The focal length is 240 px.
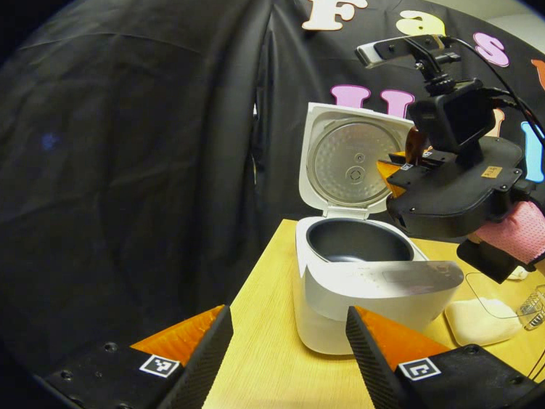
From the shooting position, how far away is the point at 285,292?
1.431 ft

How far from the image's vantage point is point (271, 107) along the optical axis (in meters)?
0.789

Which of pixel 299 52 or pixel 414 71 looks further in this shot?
pixel 299 52

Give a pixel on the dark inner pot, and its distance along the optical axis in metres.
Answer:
[358, 240], 0.479 metres

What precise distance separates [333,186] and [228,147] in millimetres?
437

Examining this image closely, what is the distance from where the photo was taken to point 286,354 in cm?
28.5

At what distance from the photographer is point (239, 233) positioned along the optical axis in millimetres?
905

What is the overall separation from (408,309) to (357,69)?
35.28 inches

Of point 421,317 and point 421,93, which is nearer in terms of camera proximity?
point 421,317

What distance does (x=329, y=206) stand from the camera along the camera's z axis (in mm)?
480

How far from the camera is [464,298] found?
0.375 meters

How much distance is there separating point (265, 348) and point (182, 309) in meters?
0.510

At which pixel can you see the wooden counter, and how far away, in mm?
(265, 382), 230 mm

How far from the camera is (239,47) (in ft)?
2.081

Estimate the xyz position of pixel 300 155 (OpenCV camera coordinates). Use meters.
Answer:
(0.101, -0.207, 0.845)

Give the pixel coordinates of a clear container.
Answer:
(482, 313)

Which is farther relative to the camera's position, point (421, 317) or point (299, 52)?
point (299, 52)

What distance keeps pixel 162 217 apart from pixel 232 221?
0.316m

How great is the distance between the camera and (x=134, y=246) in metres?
0.484

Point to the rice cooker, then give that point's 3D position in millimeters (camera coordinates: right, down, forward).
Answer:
(370, 295), at (102, 109, 212)

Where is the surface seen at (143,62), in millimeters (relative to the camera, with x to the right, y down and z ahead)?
(-300, -359, 363)
